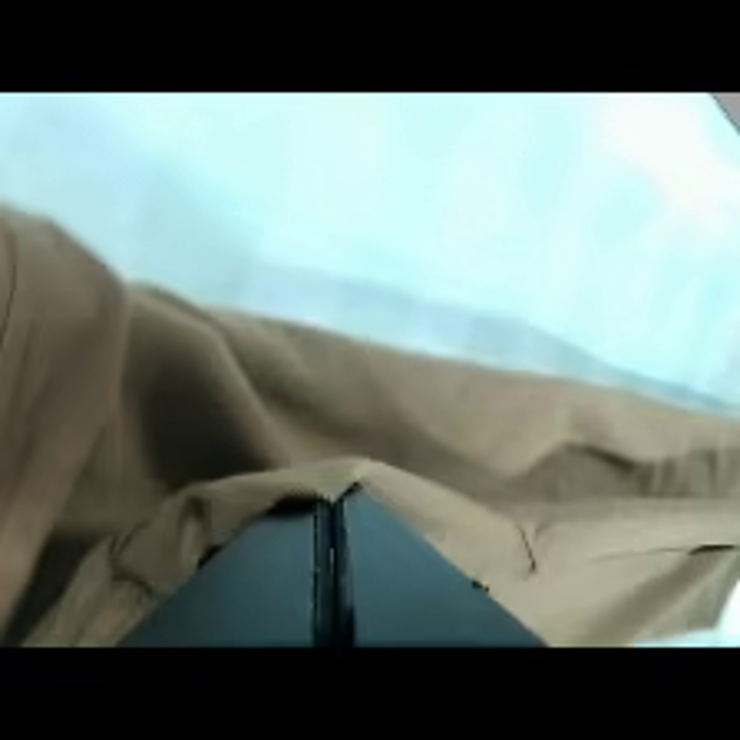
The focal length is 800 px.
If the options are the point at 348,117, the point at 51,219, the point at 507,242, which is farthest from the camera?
the point at 507,242

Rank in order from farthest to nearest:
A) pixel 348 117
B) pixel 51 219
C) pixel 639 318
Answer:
pixel 639 318 > pixel 348 117 > pixel 51 219

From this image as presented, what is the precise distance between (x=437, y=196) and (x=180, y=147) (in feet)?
0.349

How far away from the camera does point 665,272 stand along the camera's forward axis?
1.381 feet

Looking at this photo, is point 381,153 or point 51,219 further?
point 381,153

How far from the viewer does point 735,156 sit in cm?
44.4

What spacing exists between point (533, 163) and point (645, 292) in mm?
134

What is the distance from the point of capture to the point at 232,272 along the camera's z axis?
0.225m

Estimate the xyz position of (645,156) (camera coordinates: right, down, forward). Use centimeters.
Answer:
(14.2, -10.7, 37.3)

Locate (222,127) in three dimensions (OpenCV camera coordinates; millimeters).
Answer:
(-32, -68, 210)

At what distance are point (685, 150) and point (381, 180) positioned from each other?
0.723 ft

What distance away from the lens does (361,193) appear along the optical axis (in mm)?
252

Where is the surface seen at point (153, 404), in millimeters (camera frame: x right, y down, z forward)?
(-50, 6, 207)

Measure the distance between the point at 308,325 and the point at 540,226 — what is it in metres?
0.129

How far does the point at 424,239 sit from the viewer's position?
27.9cm

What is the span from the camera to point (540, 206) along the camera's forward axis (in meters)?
0.324

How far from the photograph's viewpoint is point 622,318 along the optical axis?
400 millimetres

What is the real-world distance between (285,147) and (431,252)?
3.05 inches

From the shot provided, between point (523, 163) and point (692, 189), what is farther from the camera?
point (692, 189)

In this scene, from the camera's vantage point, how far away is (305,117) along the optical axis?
0.750ft

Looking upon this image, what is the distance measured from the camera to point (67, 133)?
182 millimetres

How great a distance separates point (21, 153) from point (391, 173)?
122 mm
